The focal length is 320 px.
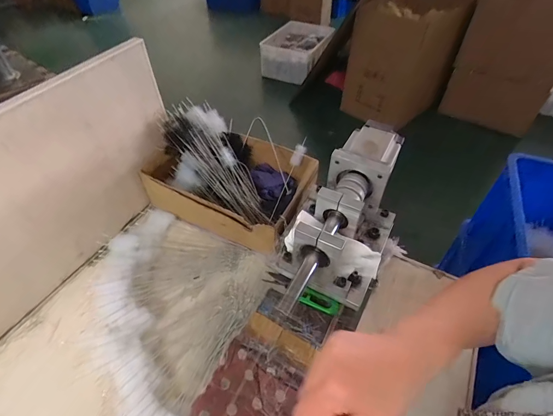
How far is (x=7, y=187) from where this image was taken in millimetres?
405

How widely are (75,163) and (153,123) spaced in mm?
155

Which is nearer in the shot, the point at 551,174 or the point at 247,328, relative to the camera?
the point at 247,328

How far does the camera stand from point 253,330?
1.406ft

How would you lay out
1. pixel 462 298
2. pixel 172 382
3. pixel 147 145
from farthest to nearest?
1. pixel 147 145
2. pixel 172 382
3. pixel 462 298

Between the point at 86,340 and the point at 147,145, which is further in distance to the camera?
the point at 147,145

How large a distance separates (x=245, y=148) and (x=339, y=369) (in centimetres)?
48.3

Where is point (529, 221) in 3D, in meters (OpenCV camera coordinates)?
(0.587, 0.032, 0.738)

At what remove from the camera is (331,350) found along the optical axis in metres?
0.27

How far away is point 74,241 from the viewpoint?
0.51 m

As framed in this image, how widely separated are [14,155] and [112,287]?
8.52 inches

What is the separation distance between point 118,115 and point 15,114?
0.474 ft

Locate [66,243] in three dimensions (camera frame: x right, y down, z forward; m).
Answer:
(-0.332, 0.056, 0.504)

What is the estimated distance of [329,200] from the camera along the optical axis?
42.0 centimetres

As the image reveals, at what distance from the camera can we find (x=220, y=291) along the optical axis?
51.8 centimetres

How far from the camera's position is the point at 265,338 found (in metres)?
0.42

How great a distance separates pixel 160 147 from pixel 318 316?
0.42 metres

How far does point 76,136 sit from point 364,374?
0.48 meters

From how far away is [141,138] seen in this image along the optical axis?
0.57 m

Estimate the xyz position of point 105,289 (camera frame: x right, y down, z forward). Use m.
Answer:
(-0.255, 0.122, 0.473)

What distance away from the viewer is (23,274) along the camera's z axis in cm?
46.6

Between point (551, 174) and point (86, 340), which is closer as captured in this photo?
point (86, 340)

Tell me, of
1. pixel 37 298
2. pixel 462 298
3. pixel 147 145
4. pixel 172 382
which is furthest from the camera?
pixel 147 145
